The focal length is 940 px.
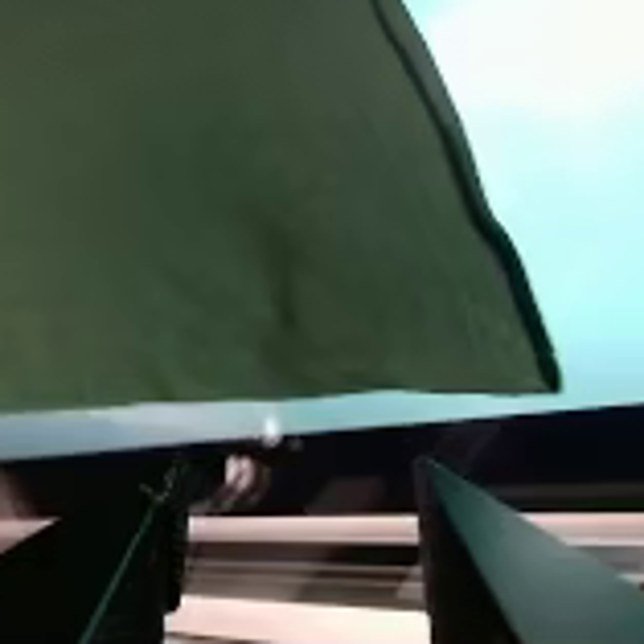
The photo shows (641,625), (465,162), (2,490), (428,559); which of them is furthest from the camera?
(2,490)

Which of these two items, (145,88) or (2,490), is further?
(2,490)

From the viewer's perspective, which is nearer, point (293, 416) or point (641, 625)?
point (641, 625)

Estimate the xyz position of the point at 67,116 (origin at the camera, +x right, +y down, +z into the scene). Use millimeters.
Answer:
(-89, -72, 328)

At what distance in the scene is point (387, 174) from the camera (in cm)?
28.1

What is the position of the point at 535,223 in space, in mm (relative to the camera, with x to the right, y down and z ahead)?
(60, -28, 270)

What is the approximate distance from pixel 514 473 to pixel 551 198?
3.82 inches

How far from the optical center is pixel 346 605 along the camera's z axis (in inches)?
15.21

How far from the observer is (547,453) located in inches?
11.93

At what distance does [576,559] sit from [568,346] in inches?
6.50

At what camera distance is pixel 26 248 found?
0.371 m

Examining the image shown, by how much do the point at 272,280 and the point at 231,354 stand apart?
4.0 cm

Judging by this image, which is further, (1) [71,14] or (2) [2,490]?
(2) [2,490]

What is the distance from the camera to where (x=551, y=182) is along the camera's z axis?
0.864ft

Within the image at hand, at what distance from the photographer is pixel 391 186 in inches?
11.12

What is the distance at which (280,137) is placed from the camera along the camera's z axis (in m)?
0.292

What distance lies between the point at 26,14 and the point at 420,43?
141 mm

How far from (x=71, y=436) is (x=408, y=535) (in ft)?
0.546

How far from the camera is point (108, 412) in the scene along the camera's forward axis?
1.322 feet

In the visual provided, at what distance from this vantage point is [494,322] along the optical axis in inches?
11.34

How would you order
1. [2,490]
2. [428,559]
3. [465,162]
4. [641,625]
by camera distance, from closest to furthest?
[641,625], [428,559], [465,162], [2,490]

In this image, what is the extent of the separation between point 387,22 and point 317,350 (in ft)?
0.372

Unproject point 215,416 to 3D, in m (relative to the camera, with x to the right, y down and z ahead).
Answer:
(-0.042, 0.038, 0.371)
